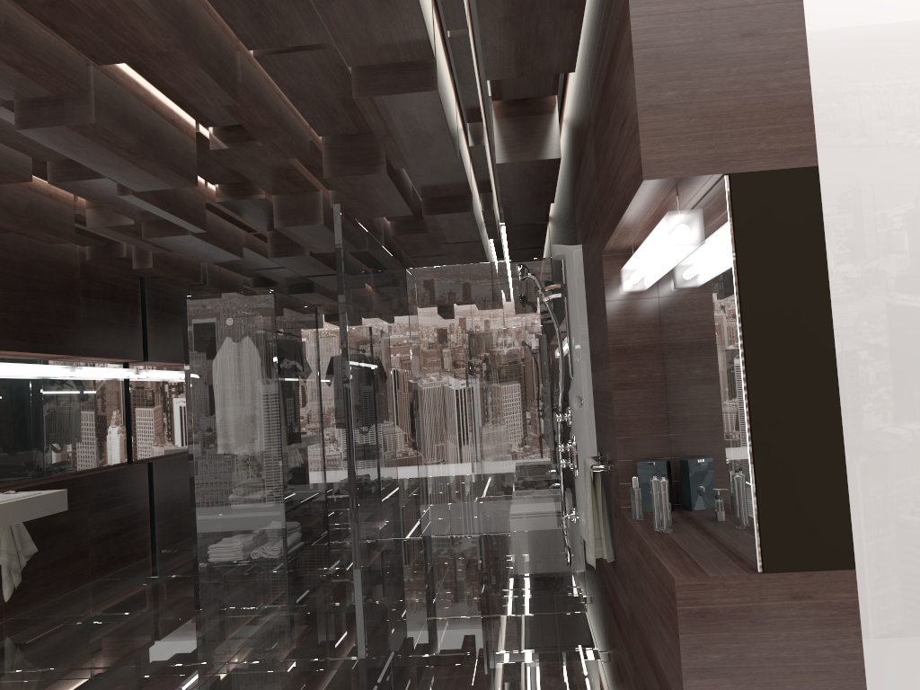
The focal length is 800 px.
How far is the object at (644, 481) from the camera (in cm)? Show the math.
Edges: (651, 459), (651, 512)
True span ~ 18.5 cm
Span in the image = 512 - 459 = 53 px
Distance = focal length * true span / span in the image = 800 * 18.5 / 53 = 279.2 cm
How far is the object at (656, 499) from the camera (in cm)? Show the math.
Edges: (654, 475), (659, 531)
True span ~ 17.1 cm
Span in the image = sqrt((659 - 654)**2 + (531 - 475)**2) = 56 px
Distance = focal length * true span / span in the image = 800 * 17.1 / 56 = 244.3 cm
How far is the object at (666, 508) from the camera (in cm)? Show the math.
Edges: (663, 476), (667, 532)
True span ~ 16.6 cm
Span in the image = sqrt((667 - 663)**2 + (532 - 476)**2) = 56 px
Distance = focal length * true span / span in the image = 800 * 16.6 / 56 = 237.1 cm
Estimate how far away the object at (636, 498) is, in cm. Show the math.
Edges: (634, 476), (638, 520)
True span ~ 14.5 cm
Span in the image = sqrt((638 - 634)**2 + (520 - 476)**2) = 44 px
Distance = focal length * true span / span in the image = 800 * 14.5 / 44 = 263.6 cm
